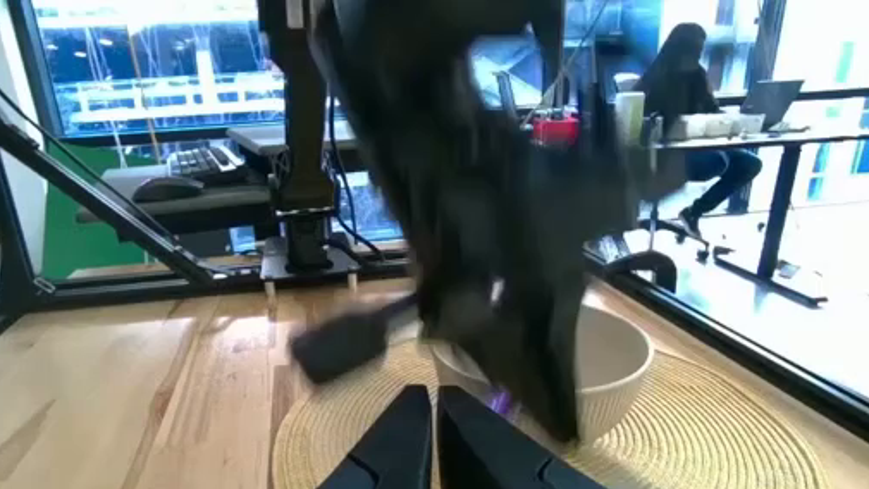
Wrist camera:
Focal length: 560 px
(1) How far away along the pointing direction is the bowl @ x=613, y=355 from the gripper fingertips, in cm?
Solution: 27.6 cm
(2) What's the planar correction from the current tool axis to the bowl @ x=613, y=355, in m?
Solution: right: 0.157 m, down: 0.118 m
